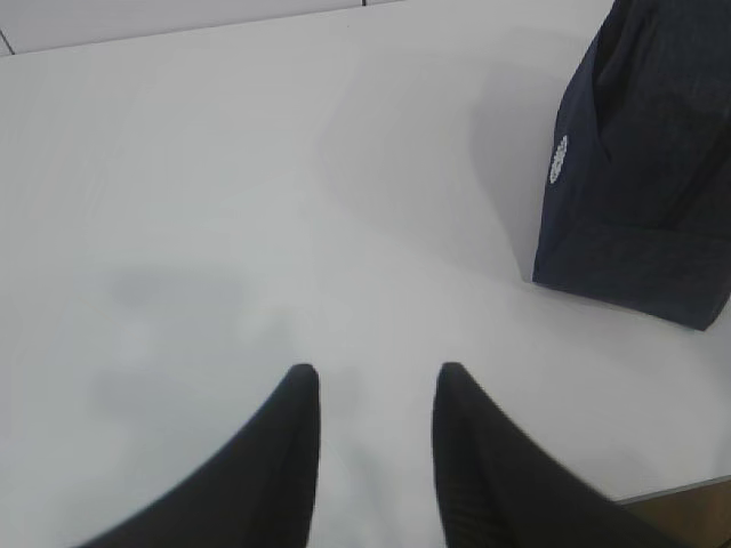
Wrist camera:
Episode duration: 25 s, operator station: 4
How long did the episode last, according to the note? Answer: 25 seconds
depth from camera for the white table seen at 230,206
Measure in cm. Answer: 48.0 cm
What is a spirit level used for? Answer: It is used to check whether a surface is perfectly horizontal or vertical.
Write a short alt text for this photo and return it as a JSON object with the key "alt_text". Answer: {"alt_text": "A robot gripper's two dark fingers above a mostly bare white table, with a dark fabric bag at the upper right."}
How far is the spot at 103,453 from where the picture was taken, in cm? Answer: 36.0 cm
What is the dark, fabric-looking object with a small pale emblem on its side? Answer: It looks like a dark fabric bag.
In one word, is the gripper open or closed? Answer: Open
